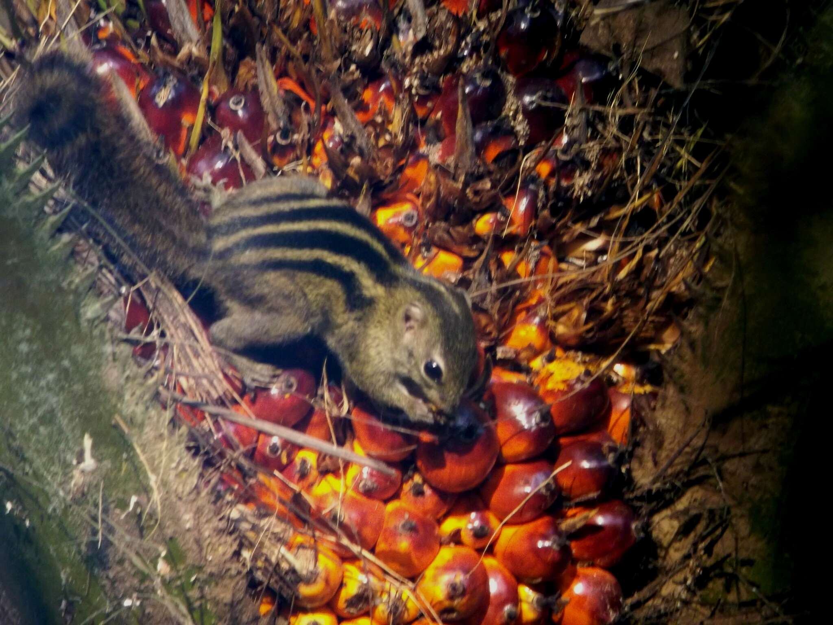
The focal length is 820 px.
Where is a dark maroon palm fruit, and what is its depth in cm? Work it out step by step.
Location: (171, 108)
Opposite edges: (165, 73), (177, 155)
Span in the image = √((177 - 165)² + (155 - 73)²) = 83 px
True span ≈ 3.4 cm
Depth = focal length × true span / span in the image = 820 × 3.4 / 83 = 33.6 cm
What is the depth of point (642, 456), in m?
0.369
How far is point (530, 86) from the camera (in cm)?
39.1
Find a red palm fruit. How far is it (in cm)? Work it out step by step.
Location: (460, 452)
Opposite edges: (433, 486), (488, 415)
Span in the image = √((488 - 433)² + (486 - 415)²) = 90 px
True span ≈ 3.6 cm
Depth = focal length × true span / span in the image = 820 × 3.6 / 90 = 32.8 cm
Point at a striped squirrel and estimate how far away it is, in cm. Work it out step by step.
Location: (260, 252)
Opposite edges: (13, 101), (466, 382)
Span in the image = √((466 - 13)² + (382 - 101)²) = 533 px
True span ≈ 22.6 cm
Depth = focal length × true span / span in the image = 820 × 22.6 / 533 = 34.8 cm
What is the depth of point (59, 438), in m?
0.275
